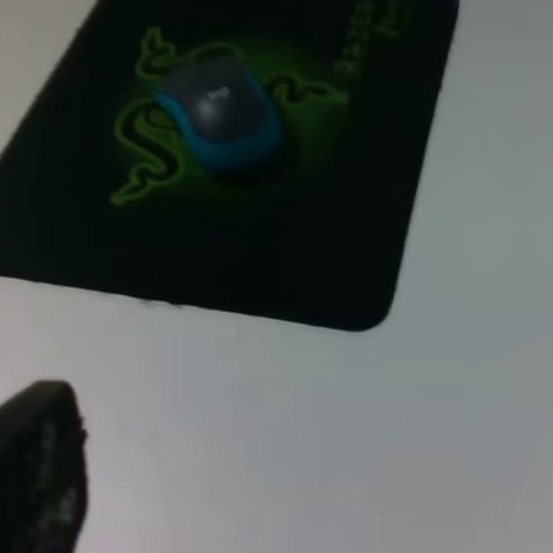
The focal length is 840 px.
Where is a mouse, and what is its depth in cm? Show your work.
Pixel: (222, 108)
Edge pixels: (189, 64), (259, 164)
Span in pixels = sqrt((259 - 189)^2 + (164 - 64)^2) = 122 px
Physical span: about 7.2 cm
Distance = focal length * physical span / span in pixels = 840 * 7.2 / 122 = 49.6 cm
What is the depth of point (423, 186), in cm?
47.5
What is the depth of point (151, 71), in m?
0.544
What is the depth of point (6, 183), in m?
0.493
